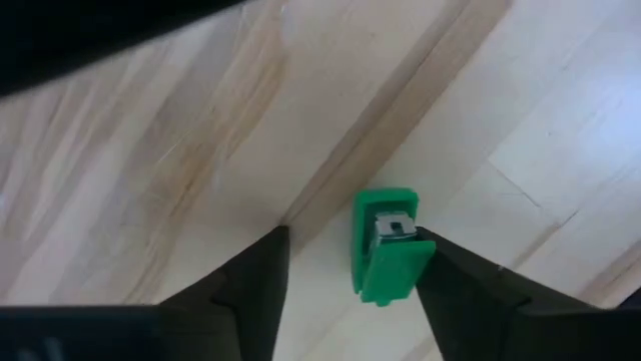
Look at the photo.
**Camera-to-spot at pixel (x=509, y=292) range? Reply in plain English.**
Maybe 0.063 metres.

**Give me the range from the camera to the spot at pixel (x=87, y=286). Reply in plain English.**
I'd estimate 0.109 metres.

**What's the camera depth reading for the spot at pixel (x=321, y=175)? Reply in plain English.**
It's about 0.104 metres away.

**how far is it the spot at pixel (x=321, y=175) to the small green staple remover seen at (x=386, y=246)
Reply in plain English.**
Around 0.030 metres, point to point.

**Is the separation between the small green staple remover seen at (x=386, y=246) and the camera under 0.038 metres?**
no

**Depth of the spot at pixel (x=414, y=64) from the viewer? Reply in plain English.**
I'd say 0.095 metres.

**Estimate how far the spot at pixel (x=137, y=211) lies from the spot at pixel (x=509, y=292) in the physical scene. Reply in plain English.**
The distance is about 0.103 metres.

